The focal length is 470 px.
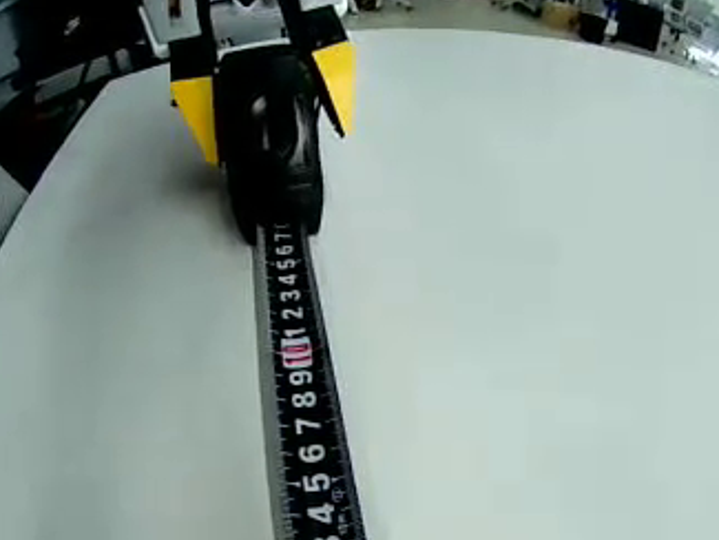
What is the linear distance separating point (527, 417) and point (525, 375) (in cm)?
1.9

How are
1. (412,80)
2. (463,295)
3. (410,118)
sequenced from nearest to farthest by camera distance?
1. (463,295)
2. (410,118)
3. (412,80)

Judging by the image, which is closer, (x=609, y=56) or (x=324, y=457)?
(x=324, y=457)

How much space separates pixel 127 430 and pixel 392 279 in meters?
0.13

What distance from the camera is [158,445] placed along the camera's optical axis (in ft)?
0.49

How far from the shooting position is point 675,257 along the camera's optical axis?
9.09 inches

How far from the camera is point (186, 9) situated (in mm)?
195

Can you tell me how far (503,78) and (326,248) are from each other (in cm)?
31.3

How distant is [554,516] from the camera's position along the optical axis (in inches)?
5.08

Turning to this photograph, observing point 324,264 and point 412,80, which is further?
point 412,80

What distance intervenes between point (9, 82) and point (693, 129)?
4.773ft

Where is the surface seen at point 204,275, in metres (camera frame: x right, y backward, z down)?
(-0.073, -0.216, 0.001)

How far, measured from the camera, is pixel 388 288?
0.674 ft

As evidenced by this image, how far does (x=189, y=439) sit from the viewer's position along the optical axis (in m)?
0.15

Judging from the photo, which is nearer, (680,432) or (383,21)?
(680,432)

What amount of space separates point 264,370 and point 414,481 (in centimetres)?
6.7

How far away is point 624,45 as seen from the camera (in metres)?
3.66

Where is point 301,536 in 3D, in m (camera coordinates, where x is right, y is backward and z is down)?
(-0.016, -0.114, 0.073)

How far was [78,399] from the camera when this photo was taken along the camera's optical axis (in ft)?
0.54

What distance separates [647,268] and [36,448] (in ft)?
1.00

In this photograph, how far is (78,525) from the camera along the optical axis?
0.410 ft

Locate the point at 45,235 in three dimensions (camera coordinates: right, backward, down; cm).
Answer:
(-20.1, -25.8, -3.4)

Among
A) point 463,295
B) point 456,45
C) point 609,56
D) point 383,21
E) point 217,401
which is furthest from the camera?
point 383,21
